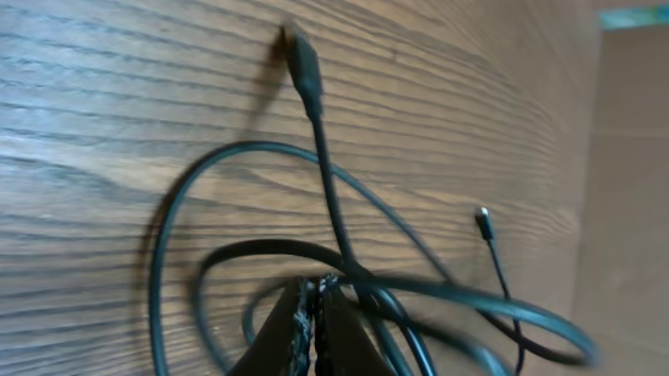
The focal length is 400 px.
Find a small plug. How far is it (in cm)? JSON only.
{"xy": [482, 212], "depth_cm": 36.5}
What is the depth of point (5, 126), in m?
0.10
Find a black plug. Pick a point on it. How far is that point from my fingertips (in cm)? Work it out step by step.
Where the fingertips would meet: at (314, 297), depth: about 9.5 cm
Black plug: at (299, 52), depth: about 16.8 cm
Forward = object depth - fingertip depth = 16.8 - 9.5 = 7.3 cm
Right of the fingertips: about -0.7 cm
Down from the fingertips: about -7.8 cm
Total distance = sqrt(forward^2 + right^2 + down^2) = sqrt(7.3^2 + (-0.7)^2 + (-7.8)^2) = 10.7 cm
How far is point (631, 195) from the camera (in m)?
0.75
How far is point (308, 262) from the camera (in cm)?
19.4
